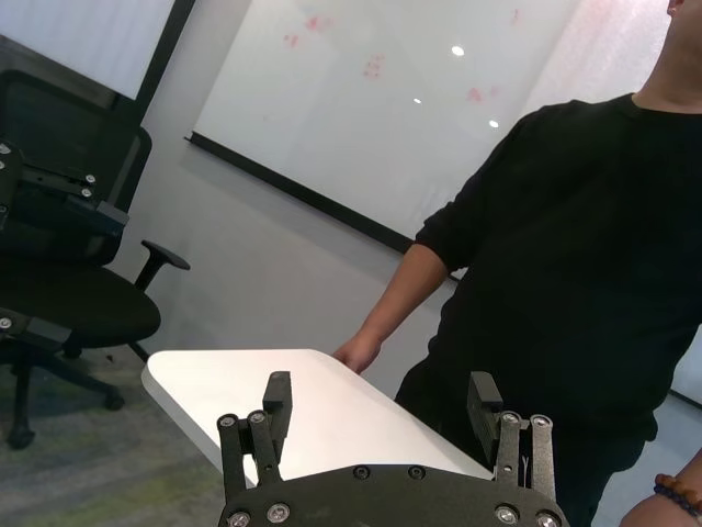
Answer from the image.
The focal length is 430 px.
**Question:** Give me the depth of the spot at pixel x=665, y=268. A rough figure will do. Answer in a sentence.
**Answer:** The range from the camera to the spot at pixel x=665, y=268 is 0.5 m.

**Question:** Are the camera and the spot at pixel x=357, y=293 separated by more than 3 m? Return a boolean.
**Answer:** False

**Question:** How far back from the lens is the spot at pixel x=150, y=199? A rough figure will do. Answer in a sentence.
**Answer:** The distance between the camera and the spot at pixel x=150, y=199 comes out to 2.2 m.

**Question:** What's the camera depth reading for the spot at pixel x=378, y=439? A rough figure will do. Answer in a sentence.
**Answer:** Along the camera's viewing axis, the spot at pixel x=378, y=439 is 0.6 m out.

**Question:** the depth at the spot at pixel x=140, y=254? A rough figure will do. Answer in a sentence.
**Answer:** The spot at pixel x=140, y=254 lies at roughly 2.2 m from the camera.

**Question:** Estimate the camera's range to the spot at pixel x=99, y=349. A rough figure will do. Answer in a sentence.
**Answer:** The spot at pixel x=99, y=349 appears at a camera distance of 1.9 m.

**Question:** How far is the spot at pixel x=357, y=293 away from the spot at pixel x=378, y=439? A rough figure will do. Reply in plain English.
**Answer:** Straight-line distance, the spot at pixel x=357, y=293 to the spot at pixel x=378, y=439: 1.0 m.

